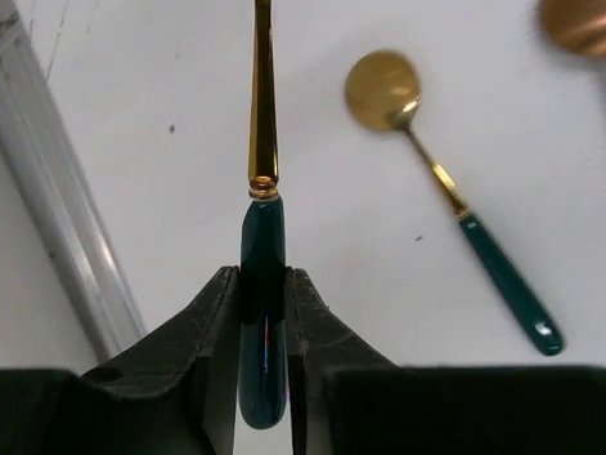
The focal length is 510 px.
Q1. Compute the depth of the surface at (507, 347) in camera coordinates.
a: 39.3 cm
b: 27.5 cm
c: 13.4 cm
d: 19.2 cm
A1. b: 27.5 cm

Q2. From where this photo was taken, how far away is the surface at (201, 13)?
a: 21.0 cm
b: 46.8 cm
c: 31.4 cm
A2. c: 31.4 cm

Q3. Would you say the surface at (512, 253) lies more than 37 cm from where the camera is?
a: No
b: Yes
A3. a: No

Q4. How far off is the surface at (367, 133) from whoever took this picture?
a: 50.5 cm
b: 28.4 cm
A4. b: 28.4 cm

Q5. Identify whichever of the surface at (23, 276) and the surface at (202, 227) lies farther from the camera.
a: the surface at (202, 227)
b: the surface at (23, 276)
A5. b: the surface at (23, 276)

Q6. If I drew a straight line from the surface at (202, 227) to the surface at (201, 13), how long would it be?
a: 13.9 cm
b: 3.6 cm
c: 7.1 cm
d: 1.9 cm
A6. a: 13.9 cm

